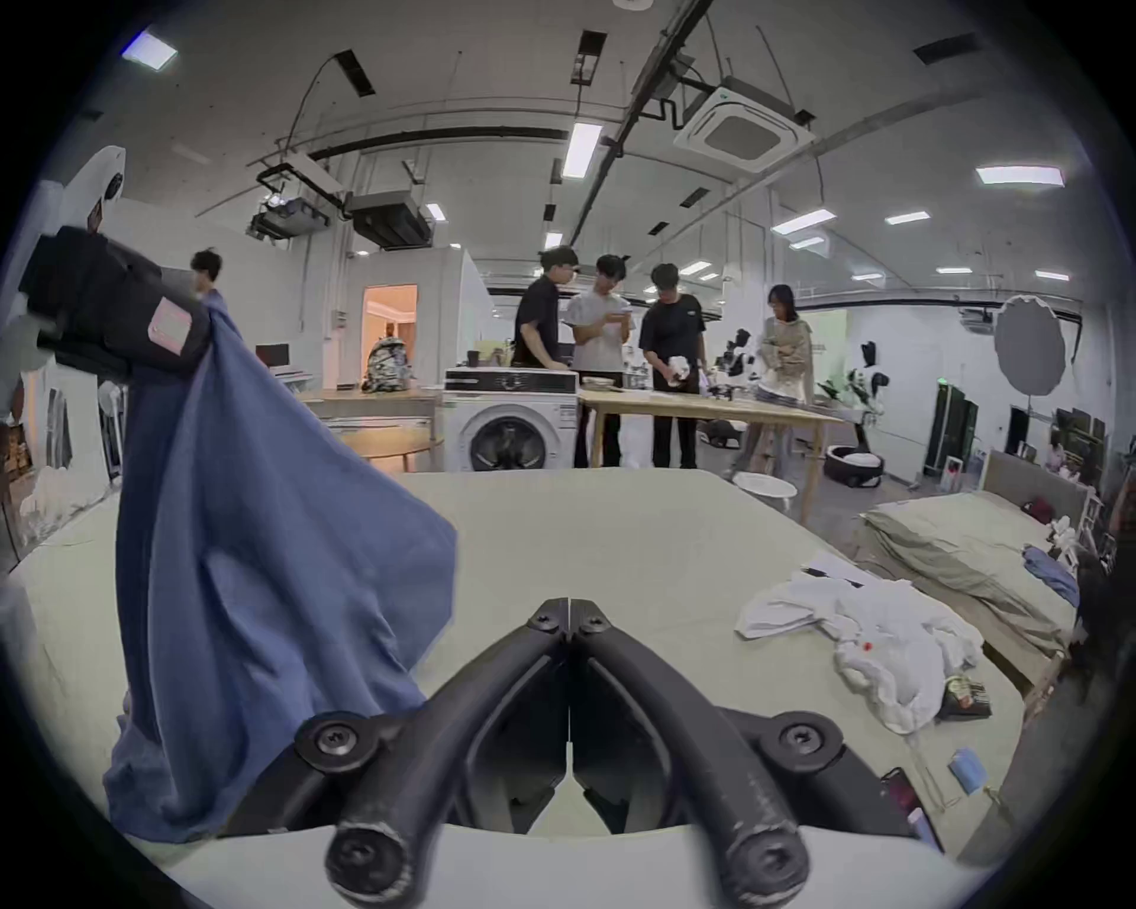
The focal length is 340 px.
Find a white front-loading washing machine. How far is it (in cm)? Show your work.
Pixel: (503, 418)
Opposite edges: (442, 419), (577, 421)
Size in pixels = sqrt((577 - 442)^2 + (421 - 419)^2) = 135 px
Actual size: about 59.2 cm
Depth = focal length * actual size / size in pixels = 340 * 59.2 / 135 = 149.1 cm
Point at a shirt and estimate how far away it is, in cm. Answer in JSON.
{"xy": [601, 355], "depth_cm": 222.4}
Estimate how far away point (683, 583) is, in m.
0.483
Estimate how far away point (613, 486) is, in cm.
89.1
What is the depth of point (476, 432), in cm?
143.6
